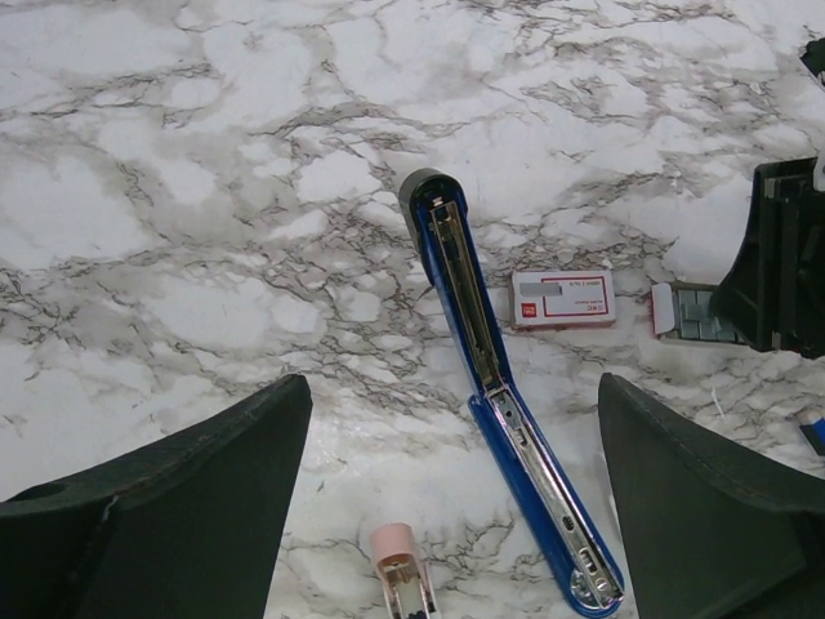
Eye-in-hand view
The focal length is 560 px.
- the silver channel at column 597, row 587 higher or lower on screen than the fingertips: lower
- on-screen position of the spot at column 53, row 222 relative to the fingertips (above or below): above
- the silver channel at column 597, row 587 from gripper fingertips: 0.236 metres
